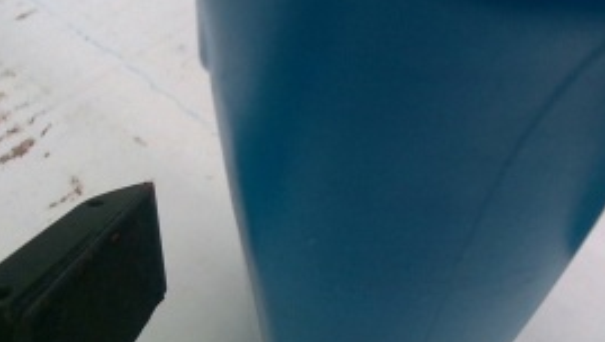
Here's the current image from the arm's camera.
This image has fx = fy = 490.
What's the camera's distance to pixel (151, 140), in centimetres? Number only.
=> 21.4
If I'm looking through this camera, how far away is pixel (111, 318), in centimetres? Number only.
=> 7.9
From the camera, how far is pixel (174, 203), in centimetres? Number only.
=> 19.4
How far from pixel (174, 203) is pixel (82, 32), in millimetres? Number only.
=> 122
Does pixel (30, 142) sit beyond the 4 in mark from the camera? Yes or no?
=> Yes
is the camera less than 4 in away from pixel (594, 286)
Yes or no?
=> No
